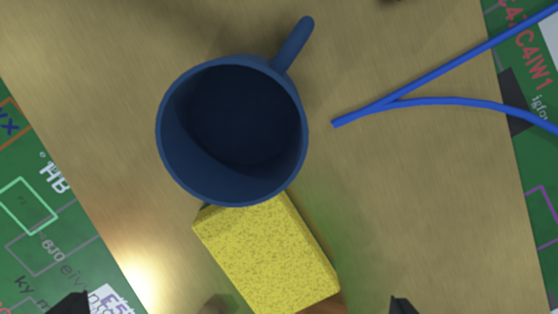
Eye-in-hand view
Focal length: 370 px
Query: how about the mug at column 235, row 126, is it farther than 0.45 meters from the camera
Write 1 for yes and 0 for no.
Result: 0
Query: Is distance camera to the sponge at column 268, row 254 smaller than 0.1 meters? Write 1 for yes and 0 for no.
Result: 0
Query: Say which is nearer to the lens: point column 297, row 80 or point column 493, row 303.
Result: Point column 297, row 80.
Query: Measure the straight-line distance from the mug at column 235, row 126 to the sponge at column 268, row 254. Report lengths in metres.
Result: Straight line: 0.103 meters.
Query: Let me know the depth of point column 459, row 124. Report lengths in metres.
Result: I'd say 0.283 meters.
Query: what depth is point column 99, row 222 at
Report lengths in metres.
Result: Somewhere near 0.311 meters.
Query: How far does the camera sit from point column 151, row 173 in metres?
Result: Depth: 0.297 meters.
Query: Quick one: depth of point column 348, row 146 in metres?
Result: I'd say 0.289 meters.
